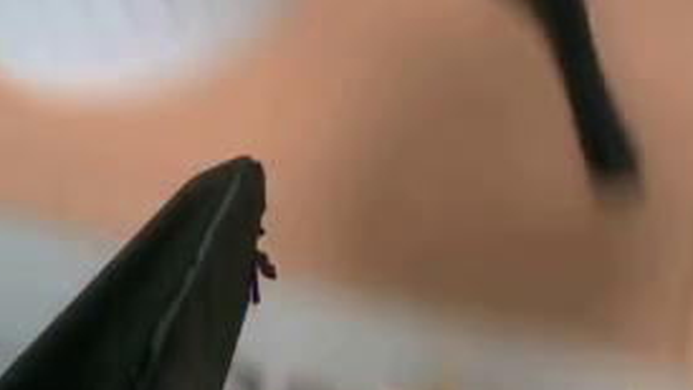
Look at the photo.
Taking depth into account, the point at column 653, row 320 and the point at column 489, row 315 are 6.3 centimeters apart.
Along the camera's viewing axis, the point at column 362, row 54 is 38.3 centimeters out.
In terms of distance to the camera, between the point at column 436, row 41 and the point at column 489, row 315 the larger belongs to the point at column 436, row 41.
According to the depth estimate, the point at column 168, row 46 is 34.2 centimeters from the camera.
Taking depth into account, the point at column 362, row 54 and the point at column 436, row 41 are 3.4 centimeters apart.
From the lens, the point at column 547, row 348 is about 30.0 centimeters away.
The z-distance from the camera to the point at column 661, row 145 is 34.0 centimeters.
